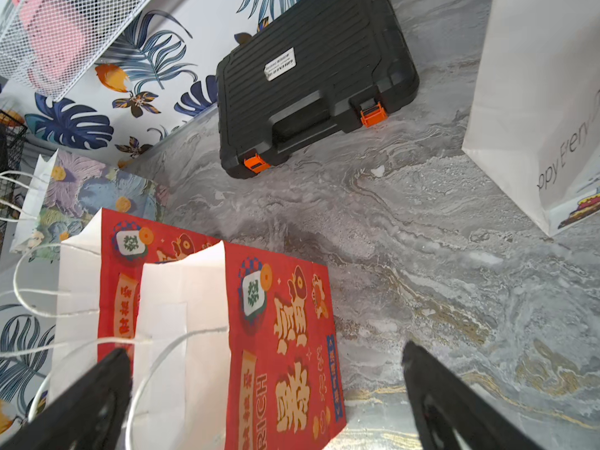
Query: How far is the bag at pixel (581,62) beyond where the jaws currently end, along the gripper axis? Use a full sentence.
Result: Along where the gripper points, the separation between its tips and the bag at pixel (581,62) is 15.8cm.
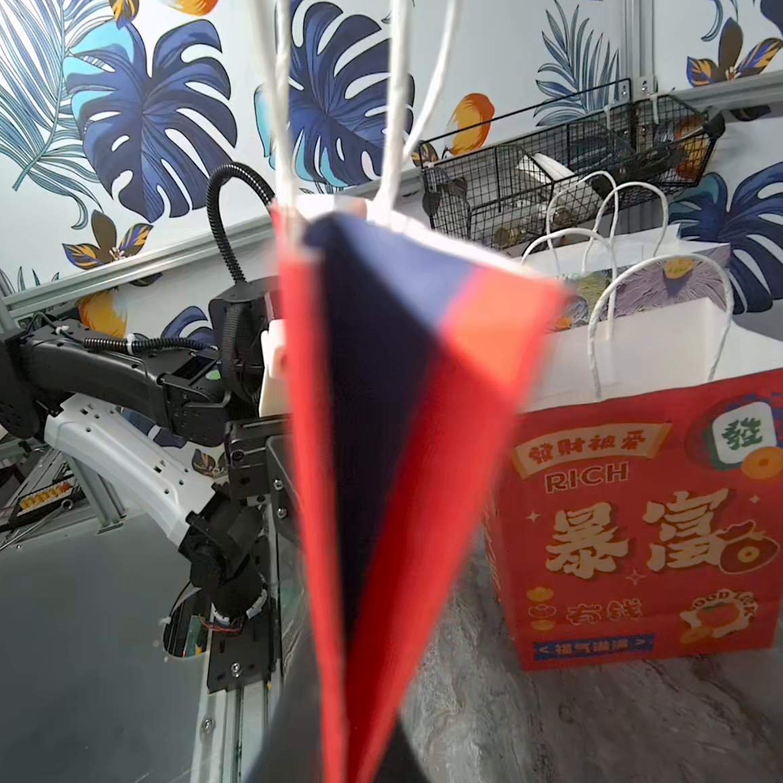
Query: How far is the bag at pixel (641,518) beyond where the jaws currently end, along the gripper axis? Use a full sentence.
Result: Along where the gripper points, the separation between its tips and the bag at pixel (641,518) is 20.3cm.
